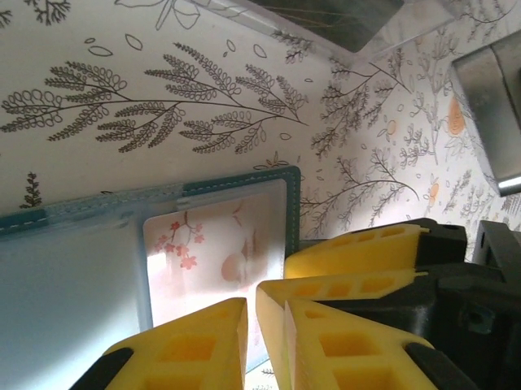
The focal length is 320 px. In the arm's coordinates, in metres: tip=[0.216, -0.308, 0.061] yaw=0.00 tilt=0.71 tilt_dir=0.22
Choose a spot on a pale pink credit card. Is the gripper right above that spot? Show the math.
Pale pink credit card: pixel (213, 244)
Going straight down, the gripper lands at: (194, 255)
Offset right in the image ≈ 0.009 m
Offset up in the image ≈ 0.003 m
Image right, in the arm's axes = (cos(yaw), sin(yaw)) = (cos(0.00), sin(0.00)) = (1.000, 0.000)
Image up, in the arm's axes = (-sin(yaw), cos(yaw)) = (0.000, 1.000)
Move = offset right · image right + offset up · image up = 0.009 · (1.000, 0.000) + 0.003 · (0.000, 1.000) = (0.009, 0.003) m
Goal = tip + move = (0.216, -0.308) + (0.009, 0.003) = (0.225, -0.305) m
Distance to move = √(0.009² + 0.003²) = 0.009 m
Lined up (within 0.02 m)? 0.009 < 0.02, so yes
